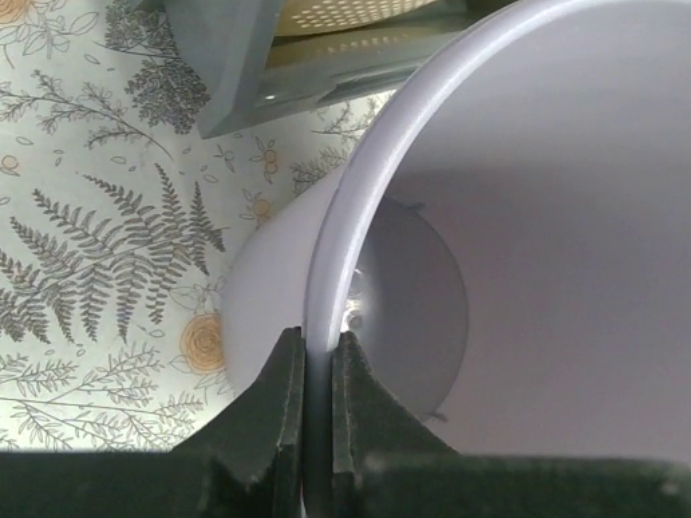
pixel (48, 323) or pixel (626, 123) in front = pixel (626, 123)
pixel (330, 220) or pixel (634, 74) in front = pixel (330, 220)
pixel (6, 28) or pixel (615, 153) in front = pixel (615, 153)
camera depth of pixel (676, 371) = 10 inches
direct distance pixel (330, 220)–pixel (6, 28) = 11 inches
